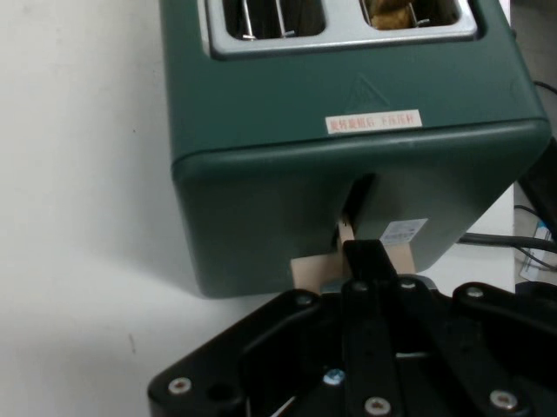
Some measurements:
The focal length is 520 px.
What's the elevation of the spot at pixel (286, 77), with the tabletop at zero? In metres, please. 0.161
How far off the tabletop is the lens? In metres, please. 0.299
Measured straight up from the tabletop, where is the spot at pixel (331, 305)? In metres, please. 0.154
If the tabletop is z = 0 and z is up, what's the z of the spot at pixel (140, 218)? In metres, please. 0.000
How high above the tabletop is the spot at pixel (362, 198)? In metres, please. 0.127
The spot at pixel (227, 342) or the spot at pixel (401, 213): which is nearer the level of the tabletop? spot at pixel (401, 213)
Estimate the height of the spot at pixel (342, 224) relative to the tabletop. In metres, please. 0.109
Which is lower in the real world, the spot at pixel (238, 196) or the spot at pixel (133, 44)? spot at pixel (133, 44)
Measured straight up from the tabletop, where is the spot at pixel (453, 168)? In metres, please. 0.148
